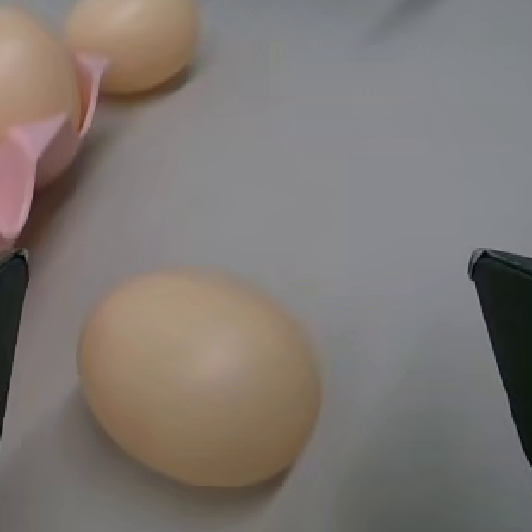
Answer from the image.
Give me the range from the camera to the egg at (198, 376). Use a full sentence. Seen from the camera, the egg at (198, 376) lies at a depth of 114 mm.
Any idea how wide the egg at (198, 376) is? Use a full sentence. The width across the egg at (198, 376) works out to 43 mm.
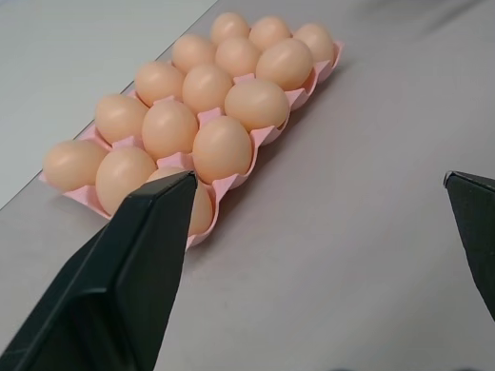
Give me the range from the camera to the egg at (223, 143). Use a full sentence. Seen from the camera, the egg at (223, 143) lies at a depth of 239 mm.
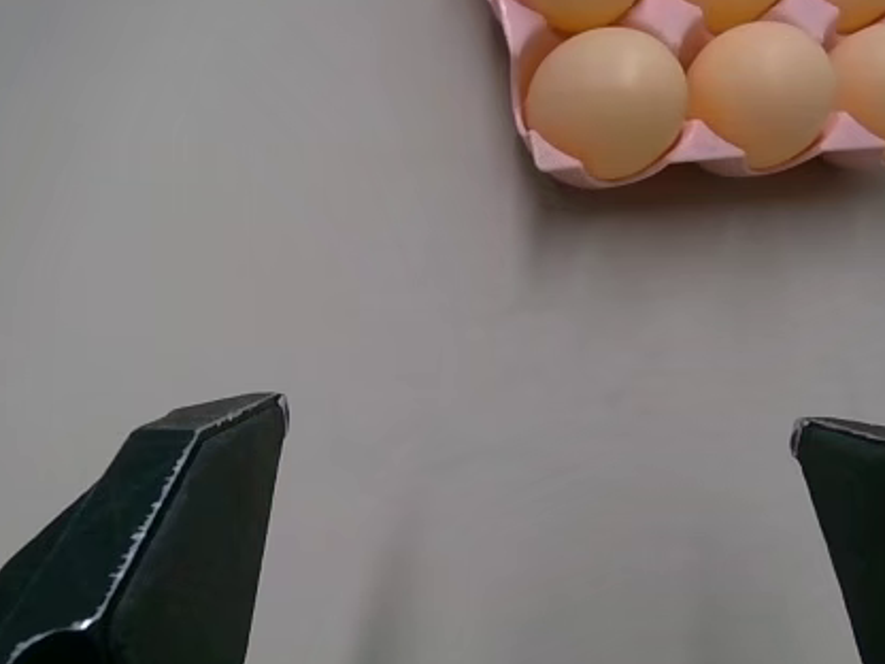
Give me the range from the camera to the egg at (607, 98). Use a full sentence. Seen from the camera, the egg at (607, 98) lies at a depth of 215 mm.
